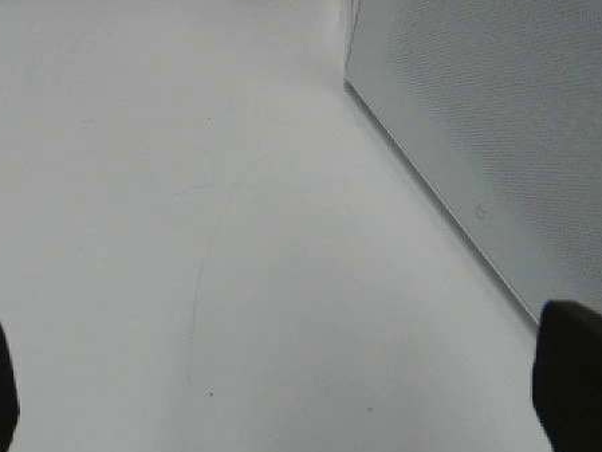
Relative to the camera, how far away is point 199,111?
525 millimetres

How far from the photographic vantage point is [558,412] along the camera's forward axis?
4.60 inches

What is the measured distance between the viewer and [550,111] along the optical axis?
35.8cm

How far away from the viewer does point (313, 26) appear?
0.609m

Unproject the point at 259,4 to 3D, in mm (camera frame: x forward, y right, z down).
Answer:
(621, -39, -210)

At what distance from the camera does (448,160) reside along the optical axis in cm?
46.0

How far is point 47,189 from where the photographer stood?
18.17 inches

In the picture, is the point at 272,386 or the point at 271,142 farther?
the point at 271,142

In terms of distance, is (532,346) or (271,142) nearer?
(532,346)

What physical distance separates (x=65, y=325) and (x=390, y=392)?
7.86 inches

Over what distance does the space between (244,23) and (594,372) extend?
0.547 meters

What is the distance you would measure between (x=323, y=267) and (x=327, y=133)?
0.129 meters

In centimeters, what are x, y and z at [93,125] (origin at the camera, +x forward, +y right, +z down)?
(50.4, -16.0, -7.8)

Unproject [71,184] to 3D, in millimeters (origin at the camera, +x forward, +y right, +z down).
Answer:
(466, -163, -30)

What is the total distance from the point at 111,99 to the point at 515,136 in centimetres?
31.0

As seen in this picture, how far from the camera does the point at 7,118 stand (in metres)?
0.499

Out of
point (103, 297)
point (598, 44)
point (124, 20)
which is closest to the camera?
point (598, 44)

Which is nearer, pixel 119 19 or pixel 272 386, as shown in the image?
pixel 272 386

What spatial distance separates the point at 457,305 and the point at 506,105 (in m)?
0.133

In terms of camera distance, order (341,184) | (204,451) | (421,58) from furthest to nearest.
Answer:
(341,184) > (421,58) > (204,451)

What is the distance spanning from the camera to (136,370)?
387 millimetres

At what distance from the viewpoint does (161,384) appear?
38.4cm
